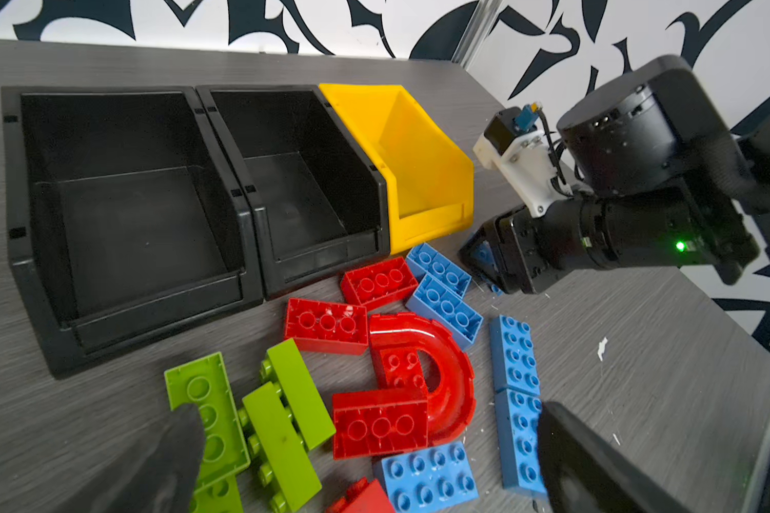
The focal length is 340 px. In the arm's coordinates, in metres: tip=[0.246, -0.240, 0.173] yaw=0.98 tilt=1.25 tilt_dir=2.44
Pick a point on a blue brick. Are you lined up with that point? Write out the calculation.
Blue brick: at (426, 479)
Where the gripper would land if it went straight down: (283, 507)
Gap right in the picture ≈ 0.093 m
Gap up in the picture ≈ 0.017 m
Picture right, in the arm's axes = (cos(yaw), sin(yaw)) = (cos(0.98), sin(0.98)) = (0.557, 0.830)
Picture up, in the arm's axes = (-sin(yaw), cos(yaw)) = (-0.830, 0.557)
Move = gap right · picture right + gap up · picture up = 0.093 · (0.557, 0.830) + 0.017 · (-0.830, 0.557) = (0.038, 0.087) m
Target = tip + move = (0.246, -0.240) + (0.038, 0.087) = (0.284, -0.153) m
Length of the move = √(0.038² + 0.087²) = 0.095 m
Lined up (within 0.02 m)? 0.095 ≥ 0.02, so no
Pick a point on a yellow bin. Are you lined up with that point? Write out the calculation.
Yellow bin: at (426, 170)
Where the gripper would land if it went straight down: (283, 507)
Gap right in the picture ≈ 0.119 m
Gap up in the picture ≈ 0.297 m
Picture right, in the arm's axes = (cos(yaw), sin(yaw)) = (cos(0.98), sin(0.98)) = (0.557, 0.830)
Picture up, in the arm's axes = (-sin(yaw), cos(yaw)) = (-0.830, 0.557)
Move = gap right · picture right + gap up · picture up = 0.119 · (0.557, 0.830) + 0.297 · (-0.830, 0.557) = (-0.180, 0.264) m
Target = tip + move = (0.246, -0.240) + (-0.180, 0.264) = (0.066, 0.024) m
Length of the move = √((-0.180)² + 0.264²) = 0.320 m
Lined up (within 0.02 m)? 0.320 ≥ 0.02, so no
